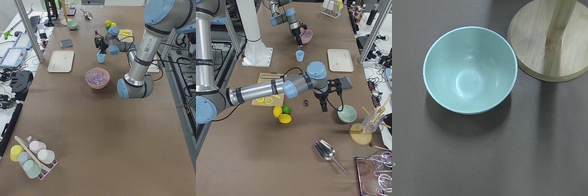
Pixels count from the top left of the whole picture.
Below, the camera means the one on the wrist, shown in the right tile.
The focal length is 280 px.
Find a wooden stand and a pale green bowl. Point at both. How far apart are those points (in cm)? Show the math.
Wooden stand: pixel (556, 39), depth ≈ 43.5 cm
Pale green bowl: pixel (469, 69), depth ≈ 44.2 cm
Gap across the image ≈ 14.1 cm
Depth gap = 44.2 - 43.5 = 0.7 cm
Straight-line distance = √(gap across the image² + depth gap²) = √(14.1² + 0.7²) = 14.1 cm
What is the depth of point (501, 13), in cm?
47.9
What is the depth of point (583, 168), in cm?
40.3
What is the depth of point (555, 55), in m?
0.439
